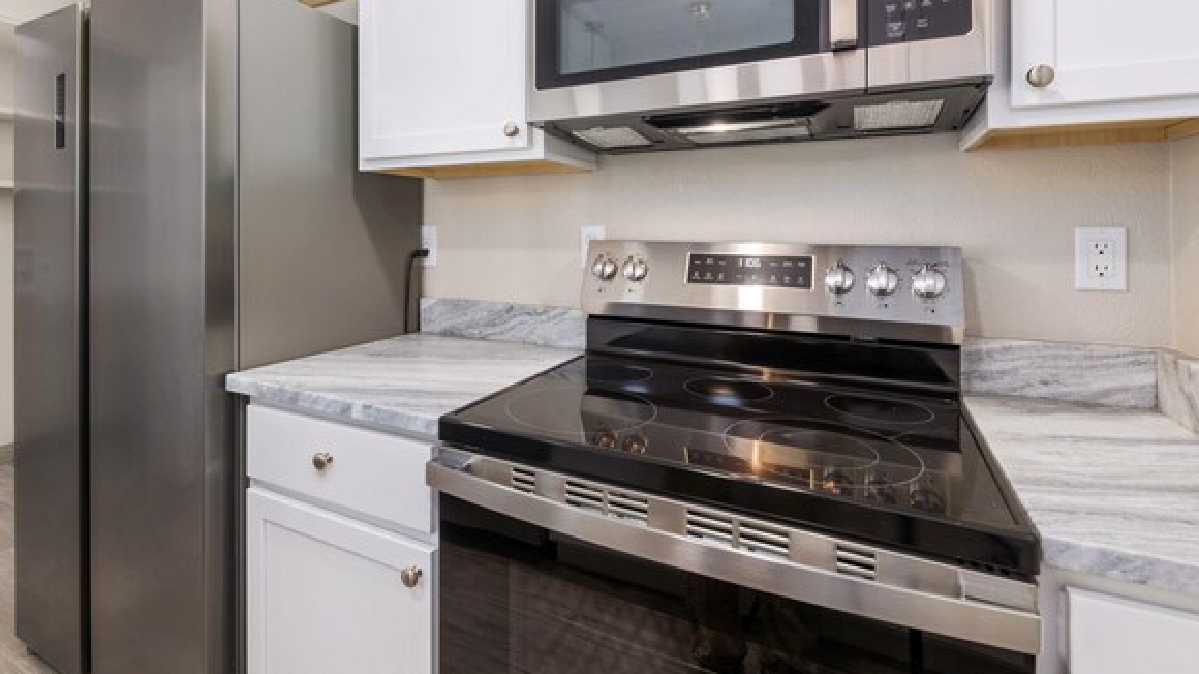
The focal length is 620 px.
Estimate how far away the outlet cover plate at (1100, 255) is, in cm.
115.9
